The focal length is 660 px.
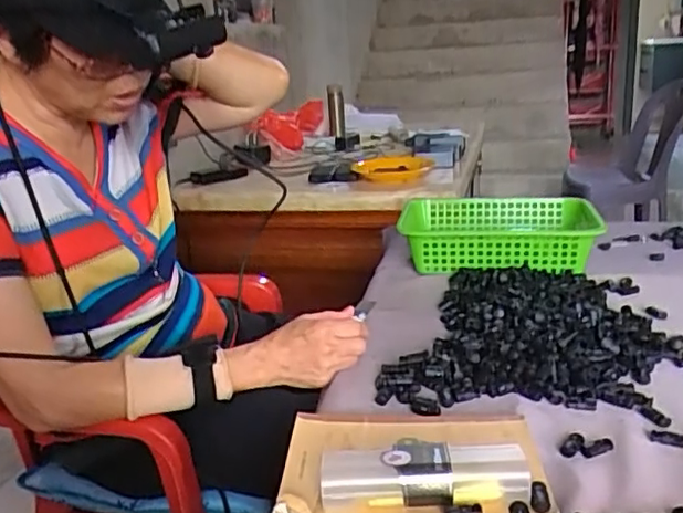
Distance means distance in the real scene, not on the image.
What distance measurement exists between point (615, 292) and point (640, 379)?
23.6 cm

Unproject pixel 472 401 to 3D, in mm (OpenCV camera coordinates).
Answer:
(129, 143, 652)

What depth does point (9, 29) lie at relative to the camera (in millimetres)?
672

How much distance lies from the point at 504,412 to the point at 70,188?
1.753 feet

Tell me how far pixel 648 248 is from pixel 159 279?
0.762 m

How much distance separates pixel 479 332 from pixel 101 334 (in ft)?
1.406

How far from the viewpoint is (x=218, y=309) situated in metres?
0.975

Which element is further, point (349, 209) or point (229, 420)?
point (349, 209)

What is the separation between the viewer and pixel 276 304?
1087 millimetres

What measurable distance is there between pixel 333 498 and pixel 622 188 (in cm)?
201.5

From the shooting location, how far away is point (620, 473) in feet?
1.753

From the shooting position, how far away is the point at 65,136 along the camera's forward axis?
0.768 metres

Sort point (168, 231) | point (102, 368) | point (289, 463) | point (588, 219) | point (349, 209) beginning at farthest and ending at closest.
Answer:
1. point (349, 209)
2. point (588, 219)
3. point (168, 231)
4. point (102, 368)
5. point (289, 463)

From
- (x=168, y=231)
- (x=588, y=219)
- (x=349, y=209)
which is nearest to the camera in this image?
(x=168, y=231)

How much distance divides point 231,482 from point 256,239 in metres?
1.114

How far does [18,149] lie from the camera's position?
2.309ft

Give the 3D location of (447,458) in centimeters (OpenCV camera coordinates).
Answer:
(7.8, 14.9, 48.9)

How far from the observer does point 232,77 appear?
34.65 inches

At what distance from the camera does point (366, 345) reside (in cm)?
73.6

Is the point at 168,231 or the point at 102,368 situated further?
the point at 168,231

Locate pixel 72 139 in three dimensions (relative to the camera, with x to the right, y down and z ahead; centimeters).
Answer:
(-31.5, -13.7, 77.4)

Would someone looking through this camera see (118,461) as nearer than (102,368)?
No

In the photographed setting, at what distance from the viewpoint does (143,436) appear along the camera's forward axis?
26.61 inches
